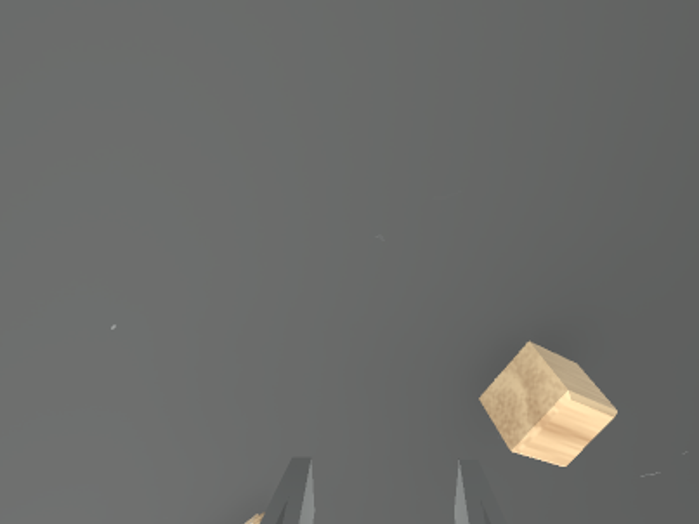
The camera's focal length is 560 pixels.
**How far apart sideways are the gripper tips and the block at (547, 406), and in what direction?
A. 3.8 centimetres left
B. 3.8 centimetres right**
B. 3.8 centimetres right

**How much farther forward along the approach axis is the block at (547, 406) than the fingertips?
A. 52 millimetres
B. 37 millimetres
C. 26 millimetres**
C. 26 millimetres

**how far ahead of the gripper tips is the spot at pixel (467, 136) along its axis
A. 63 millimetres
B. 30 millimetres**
B. 30 millimetres

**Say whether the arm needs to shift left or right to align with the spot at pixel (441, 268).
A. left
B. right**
B. right

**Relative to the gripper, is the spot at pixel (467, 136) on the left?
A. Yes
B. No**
B. No

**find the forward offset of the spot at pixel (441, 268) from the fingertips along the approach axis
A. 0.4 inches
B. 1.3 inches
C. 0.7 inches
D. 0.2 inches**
B. 1.3 inches

